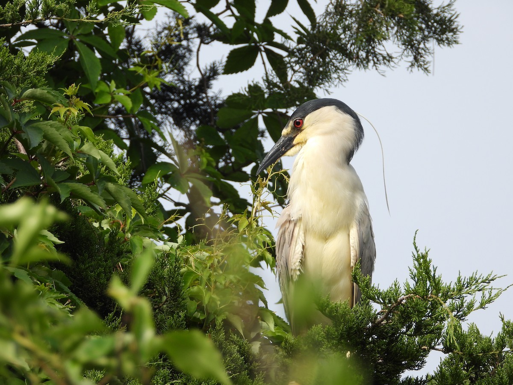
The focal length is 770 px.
I'd like the distance from the camera to the black-crowned night heron.
1.27 m

what is distance between the green leaf @ 41,34 and the black-crowned night heron @ 322,207
0.55 m

